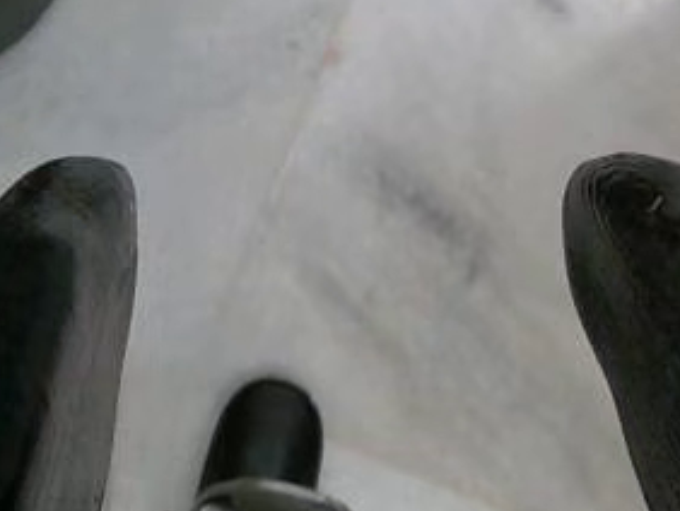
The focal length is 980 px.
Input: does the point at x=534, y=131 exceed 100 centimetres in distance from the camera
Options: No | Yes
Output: No
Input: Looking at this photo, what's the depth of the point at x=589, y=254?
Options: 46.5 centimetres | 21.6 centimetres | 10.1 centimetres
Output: 10.1 centimetres
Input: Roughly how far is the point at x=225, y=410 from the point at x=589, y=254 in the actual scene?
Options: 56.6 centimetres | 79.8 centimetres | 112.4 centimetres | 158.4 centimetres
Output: 56.6 centimetres
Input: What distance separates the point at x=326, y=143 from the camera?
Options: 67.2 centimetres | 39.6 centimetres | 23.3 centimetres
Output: 67.2 centimetres
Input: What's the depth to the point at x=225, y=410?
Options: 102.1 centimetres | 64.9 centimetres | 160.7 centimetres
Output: 64.9 centimetres
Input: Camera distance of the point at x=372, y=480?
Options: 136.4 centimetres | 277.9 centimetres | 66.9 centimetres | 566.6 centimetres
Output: 66.9 centimetres
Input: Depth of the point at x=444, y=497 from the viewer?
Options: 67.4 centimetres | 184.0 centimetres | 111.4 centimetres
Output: 67.4 centimetres
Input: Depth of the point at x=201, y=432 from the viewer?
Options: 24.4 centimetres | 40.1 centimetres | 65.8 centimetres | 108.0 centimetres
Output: 65.8 centimetres
